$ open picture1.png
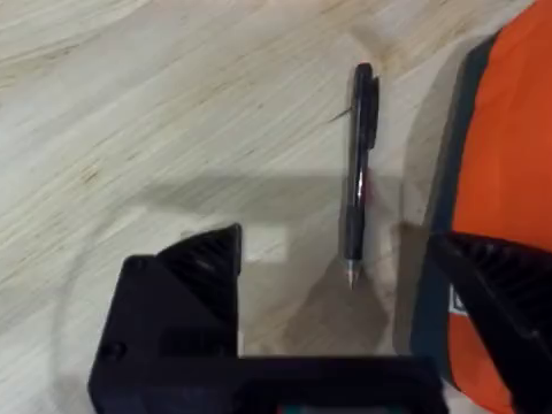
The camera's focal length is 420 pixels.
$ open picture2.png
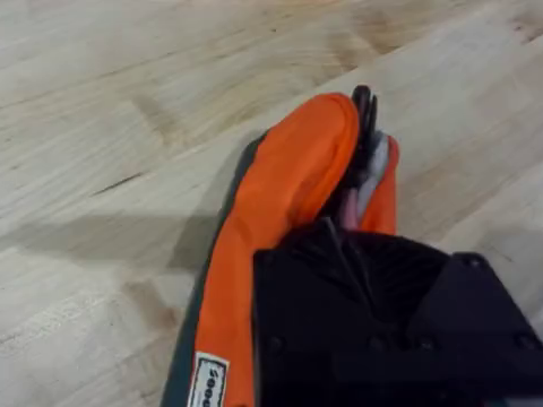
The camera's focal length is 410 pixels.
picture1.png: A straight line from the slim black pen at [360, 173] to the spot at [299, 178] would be 4 cm long.
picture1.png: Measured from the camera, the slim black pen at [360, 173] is 27 cm away.
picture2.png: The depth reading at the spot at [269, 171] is 21 cm.
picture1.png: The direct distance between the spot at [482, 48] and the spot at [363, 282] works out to 17 cm.
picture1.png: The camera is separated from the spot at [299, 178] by 28 cm.
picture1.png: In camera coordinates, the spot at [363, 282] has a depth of 27 cm.
